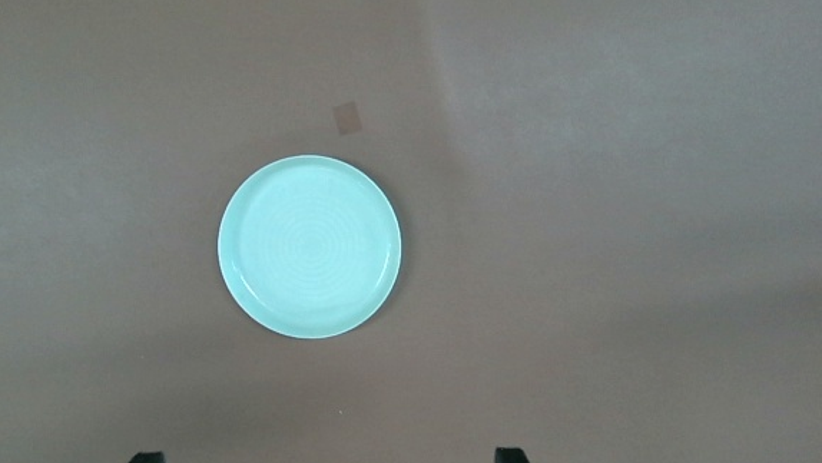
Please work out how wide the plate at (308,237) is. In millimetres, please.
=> I'd put it at 187 millimetres.
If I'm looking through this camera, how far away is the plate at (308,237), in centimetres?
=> 57.3 centimetres.
